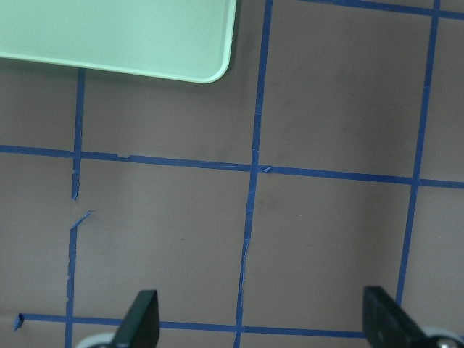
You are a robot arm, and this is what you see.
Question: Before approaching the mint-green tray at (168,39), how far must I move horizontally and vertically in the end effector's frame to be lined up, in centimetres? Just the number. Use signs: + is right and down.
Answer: (-10.1, -20.7)

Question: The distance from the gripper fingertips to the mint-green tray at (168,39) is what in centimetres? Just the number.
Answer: 38.6

